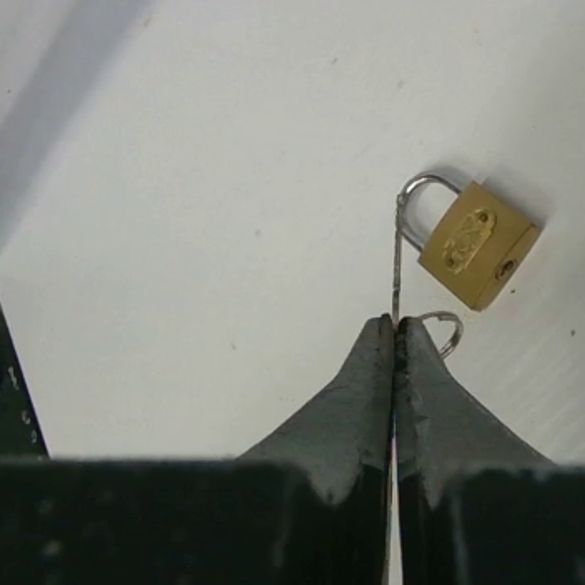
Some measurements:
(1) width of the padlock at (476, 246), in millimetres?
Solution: Probably around 36 millimetres.
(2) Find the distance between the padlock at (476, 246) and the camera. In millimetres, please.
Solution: Roughly 252 millimetres from the viewpoint.
